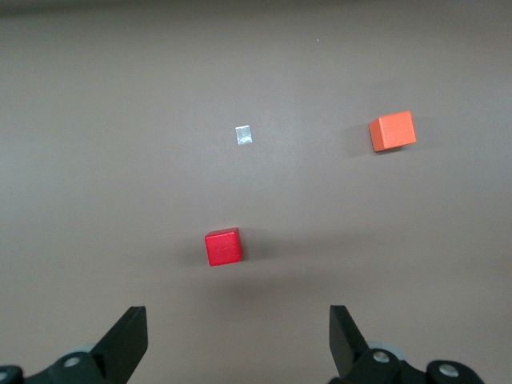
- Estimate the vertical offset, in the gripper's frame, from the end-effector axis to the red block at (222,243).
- In the gripper frame, the vertical correction needed to align with the red block at (222,243) is 4.0 centimetres down.
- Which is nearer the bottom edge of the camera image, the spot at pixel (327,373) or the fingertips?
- The spot at pixel (327,373) is nearer the bottom of the camera image than the fingertips.
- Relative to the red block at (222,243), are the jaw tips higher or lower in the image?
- In the image, the jaw tips appear lower than the red block at (222,243).
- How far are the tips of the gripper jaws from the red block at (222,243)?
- The gap between the jaw tips and the red block at (222,243) is about 31.8 centimetres.
